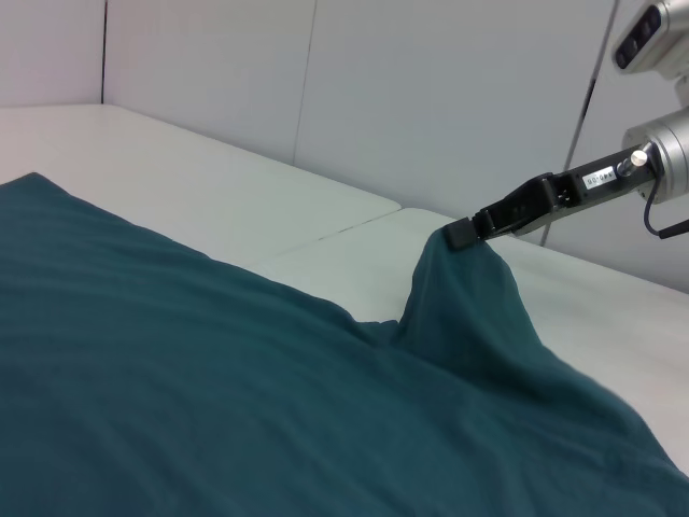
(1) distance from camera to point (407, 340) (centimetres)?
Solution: 51.0 centimetres
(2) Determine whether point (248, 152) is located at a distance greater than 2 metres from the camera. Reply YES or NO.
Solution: NO
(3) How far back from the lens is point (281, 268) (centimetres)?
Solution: 62.0 centimetres
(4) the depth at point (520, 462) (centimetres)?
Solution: 39.8 centimetres
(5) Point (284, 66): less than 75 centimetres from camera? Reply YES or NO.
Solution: NO
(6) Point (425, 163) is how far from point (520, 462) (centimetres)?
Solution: 56.3 centimetres
